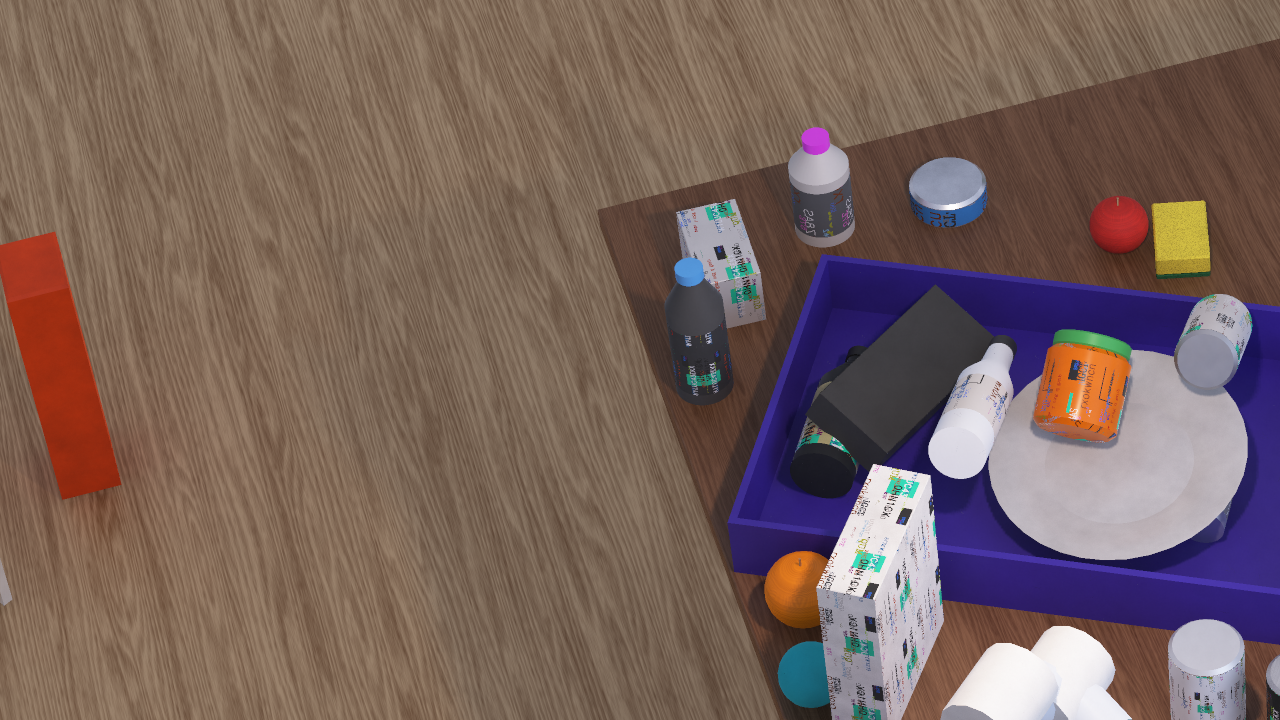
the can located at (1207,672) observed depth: 459 cm
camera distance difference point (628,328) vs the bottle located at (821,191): 110 cm
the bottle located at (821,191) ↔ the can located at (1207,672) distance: 83 cm
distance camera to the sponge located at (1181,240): 513 cm
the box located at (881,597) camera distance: 458 cm
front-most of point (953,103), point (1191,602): Point (1191,602)
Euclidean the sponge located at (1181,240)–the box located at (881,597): 74 cm
